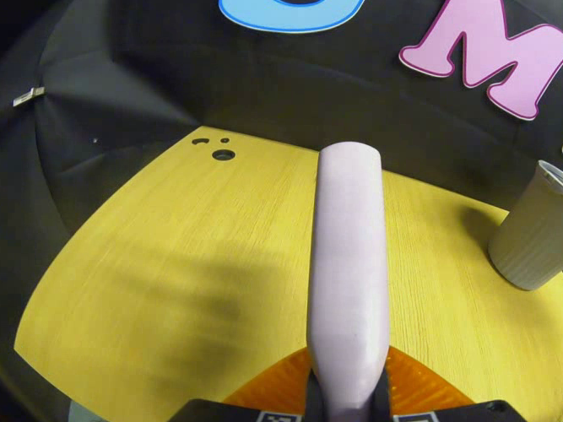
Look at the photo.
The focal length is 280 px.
For this image, determine the depth of the worktop at [159, 270]. Answer in cm. 33.9 cm
Please compute the straight-line distance between the worktop at [159, 270] and point [329, 338]. Answer in cm. 30.8 cm
Give me the depth of point [230, 410]. Answer in cm. 6.6 cm
Is the garbage bin at [548, 228] further away from the camera than the broom at [348, 253]? yes
What distance separates the garbage bin at [548, 228] from the broom at [348, 253]? Answer in cm. 45.4 cm
What's the additional depth of point [502, 389] compared with point [329, 338]? Answer in cm. 10.4 cm
